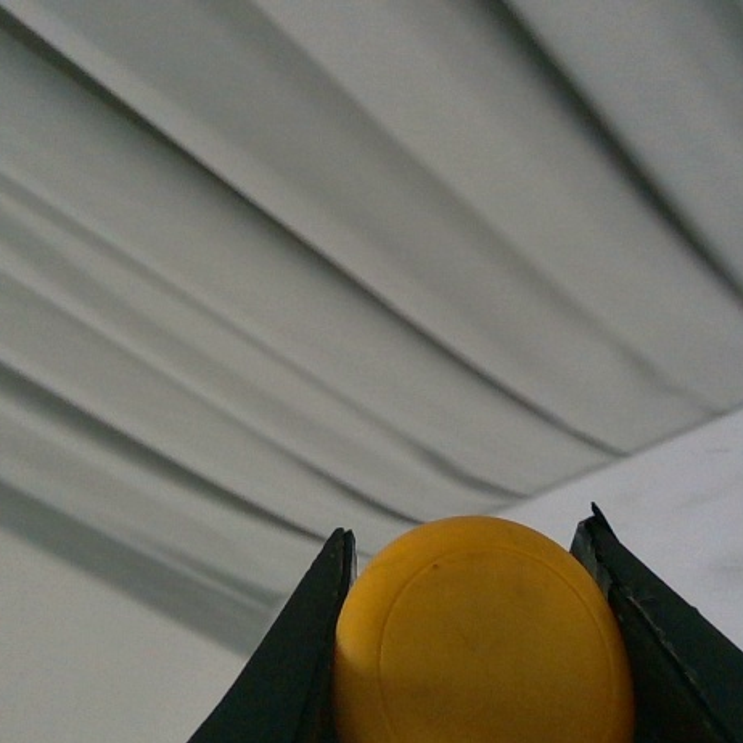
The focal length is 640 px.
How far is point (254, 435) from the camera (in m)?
0.583
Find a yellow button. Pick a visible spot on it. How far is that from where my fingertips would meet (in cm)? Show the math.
Where the fingertips would meet: pixel (439, 537), depth ≈ 10.0 cm
Yellow button: pixel (481, 658), depth ≈ 7.4 cm
Forward = object depth − fingertip depth = 7.4 − 10.0 = -2.6 cm
Right of the fingertips ≈ 0.3 cm
Down from the fingertips ≈ 0.8 cm
Total distance = √(forward² + right² + down²) = √((-2.6)² + 0.3² + 0.8²) = 2.7 cm
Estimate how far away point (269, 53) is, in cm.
30.7
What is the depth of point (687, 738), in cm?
6.7
